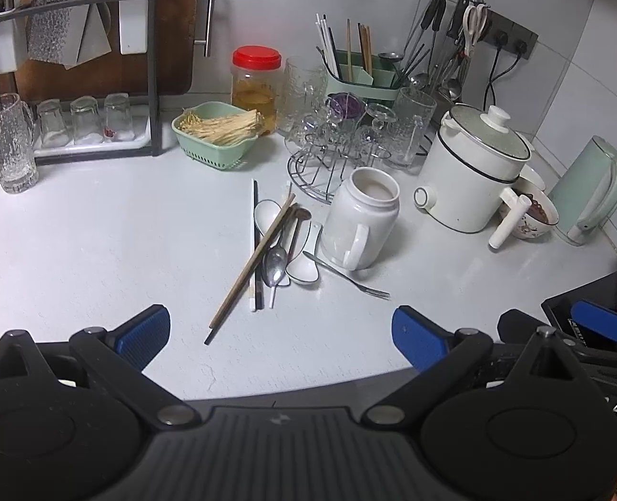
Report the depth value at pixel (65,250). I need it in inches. 15.8 inches
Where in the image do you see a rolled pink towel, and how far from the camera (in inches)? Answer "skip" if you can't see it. skip
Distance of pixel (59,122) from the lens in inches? 19.8 inches
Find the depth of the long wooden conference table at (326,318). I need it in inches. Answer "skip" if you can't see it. skip
